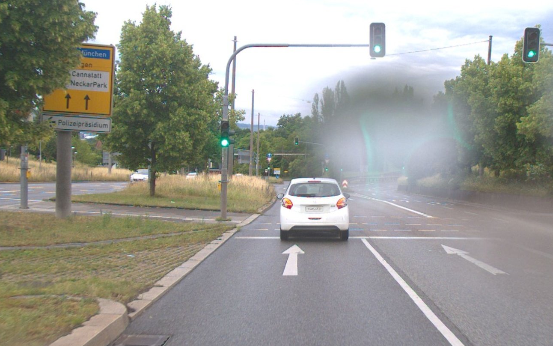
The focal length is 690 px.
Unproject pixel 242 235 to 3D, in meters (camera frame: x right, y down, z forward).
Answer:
(-0.86, 1.51, 17.55)

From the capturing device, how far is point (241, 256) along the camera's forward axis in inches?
514

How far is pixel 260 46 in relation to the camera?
22.4 metres

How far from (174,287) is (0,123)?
6385mm

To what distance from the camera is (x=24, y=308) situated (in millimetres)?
7257

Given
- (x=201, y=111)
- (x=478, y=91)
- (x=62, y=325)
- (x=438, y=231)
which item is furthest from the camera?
(x=478, y=91)

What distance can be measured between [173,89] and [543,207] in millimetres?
19203

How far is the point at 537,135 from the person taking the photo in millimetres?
39233

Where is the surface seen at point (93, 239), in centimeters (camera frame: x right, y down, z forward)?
(-361, 126, 1392)

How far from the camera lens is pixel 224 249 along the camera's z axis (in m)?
14.3

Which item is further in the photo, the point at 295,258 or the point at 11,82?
the point at 11,82

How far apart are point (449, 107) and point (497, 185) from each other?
50.8 ft

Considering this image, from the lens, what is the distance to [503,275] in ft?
33.7

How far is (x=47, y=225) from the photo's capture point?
52.0 feet

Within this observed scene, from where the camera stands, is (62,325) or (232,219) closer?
(62,325)

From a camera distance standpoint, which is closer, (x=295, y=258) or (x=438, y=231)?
(x=295, y=258)

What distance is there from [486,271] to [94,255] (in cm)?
674

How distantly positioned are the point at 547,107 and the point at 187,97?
16780mm

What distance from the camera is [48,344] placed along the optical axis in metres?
5.76

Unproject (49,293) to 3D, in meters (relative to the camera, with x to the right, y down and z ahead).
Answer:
(-2.62, 1.33, 8.15)

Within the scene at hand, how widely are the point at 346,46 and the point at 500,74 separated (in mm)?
21717

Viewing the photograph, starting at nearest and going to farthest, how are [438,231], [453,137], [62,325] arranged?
[62,325] → [438,231] → [453,137]

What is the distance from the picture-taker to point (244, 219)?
22946mm
